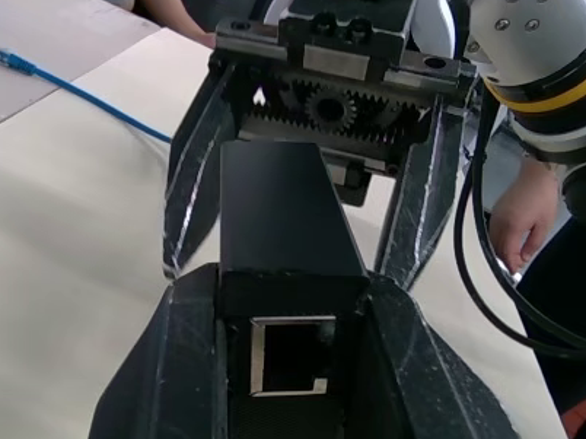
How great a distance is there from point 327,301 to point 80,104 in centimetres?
40.4

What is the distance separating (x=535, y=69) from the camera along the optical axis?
267 millimetres

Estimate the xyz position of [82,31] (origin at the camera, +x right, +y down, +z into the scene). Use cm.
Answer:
(-21.2, -19.1, 57.3)

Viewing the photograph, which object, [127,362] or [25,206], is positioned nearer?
[127,362]

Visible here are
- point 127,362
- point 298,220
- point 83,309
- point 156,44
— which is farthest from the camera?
point 156,44

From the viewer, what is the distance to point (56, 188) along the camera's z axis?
1.080 feet

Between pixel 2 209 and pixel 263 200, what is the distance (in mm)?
244

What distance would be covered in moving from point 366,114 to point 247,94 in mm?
37

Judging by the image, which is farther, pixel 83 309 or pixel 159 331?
pixel 83 309

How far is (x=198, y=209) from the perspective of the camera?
142 millimetres

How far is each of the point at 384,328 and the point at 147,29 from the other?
0.673m

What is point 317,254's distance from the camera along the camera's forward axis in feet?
0.268

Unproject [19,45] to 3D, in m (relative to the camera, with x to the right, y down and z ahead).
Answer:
(-0.233, -0.149, 0.477)

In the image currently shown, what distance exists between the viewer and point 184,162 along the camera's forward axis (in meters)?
0.149

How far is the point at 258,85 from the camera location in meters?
0.180

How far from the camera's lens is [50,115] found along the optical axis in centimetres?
39.8

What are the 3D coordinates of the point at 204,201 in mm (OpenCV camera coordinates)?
(-22, -4, 145)

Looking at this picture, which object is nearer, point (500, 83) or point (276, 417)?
point (276, 417)

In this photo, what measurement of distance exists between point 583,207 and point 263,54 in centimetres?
22.2

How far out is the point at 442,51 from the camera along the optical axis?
183 millimetres

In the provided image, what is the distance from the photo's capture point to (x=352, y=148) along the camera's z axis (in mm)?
178

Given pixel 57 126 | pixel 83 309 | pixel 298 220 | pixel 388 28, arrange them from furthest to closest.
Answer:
pixel 57 126 > pixel 83 309 > pixel 388 28 > pixel 298 220

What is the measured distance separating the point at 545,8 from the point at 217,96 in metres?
0.153
